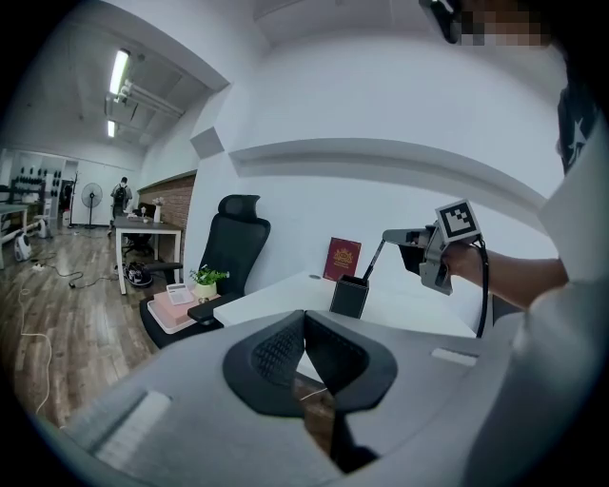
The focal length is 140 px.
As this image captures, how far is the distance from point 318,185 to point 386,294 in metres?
0.71

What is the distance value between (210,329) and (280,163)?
1.09m

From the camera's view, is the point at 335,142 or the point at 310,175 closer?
the point at 335,142

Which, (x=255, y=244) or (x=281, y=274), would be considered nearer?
(x=255, y=244)

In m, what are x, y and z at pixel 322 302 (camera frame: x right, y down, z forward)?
(0.059, 0.208, 0.465)

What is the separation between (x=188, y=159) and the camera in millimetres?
1309

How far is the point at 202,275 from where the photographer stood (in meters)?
0.71

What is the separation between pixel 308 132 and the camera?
2.239 feet

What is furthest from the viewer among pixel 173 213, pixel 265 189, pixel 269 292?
pixel 173 213

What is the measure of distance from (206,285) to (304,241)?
62.8cm

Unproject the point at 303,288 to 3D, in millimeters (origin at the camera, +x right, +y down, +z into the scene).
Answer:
(-7, 190, 567)

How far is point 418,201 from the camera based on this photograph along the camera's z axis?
2.061ft

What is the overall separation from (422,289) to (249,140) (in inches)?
55.66

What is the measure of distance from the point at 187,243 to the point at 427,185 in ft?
5.99

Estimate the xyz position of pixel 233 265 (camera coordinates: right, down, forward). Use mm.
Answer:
(-421, 141, 793)

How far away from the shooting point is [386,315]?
423 mm

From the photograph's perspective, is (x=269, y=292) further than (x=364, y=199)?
No

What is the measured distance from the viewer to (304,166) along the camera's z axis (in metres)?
0.86

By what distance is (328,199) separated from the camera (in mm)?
808

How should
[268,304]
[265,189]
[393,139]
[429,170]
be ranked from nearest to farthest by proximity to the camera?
[268,304] < [393,139] < [429,170] < [265,189]

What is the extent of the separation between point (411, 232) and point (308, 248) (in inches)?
25.34

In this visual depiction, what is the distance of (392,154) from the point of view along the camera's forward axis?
0.64 metres

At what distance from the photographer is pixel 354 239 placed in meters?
0.76
